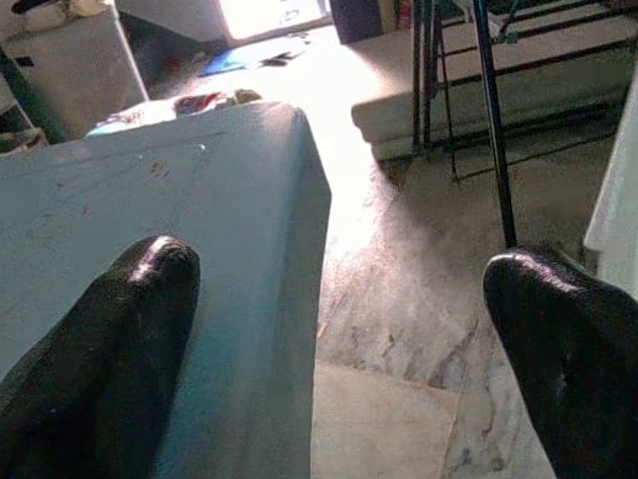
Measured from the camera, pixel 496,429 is 0.81 m away.
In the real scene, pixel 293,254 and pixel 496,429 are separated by 0.79 m, point to point.
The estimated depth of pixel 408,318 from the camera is 1.02 m.
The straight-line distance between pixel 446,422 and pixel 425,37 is 0.83 m.
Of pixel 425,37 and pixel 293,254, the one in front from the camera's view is pixel 293,254.
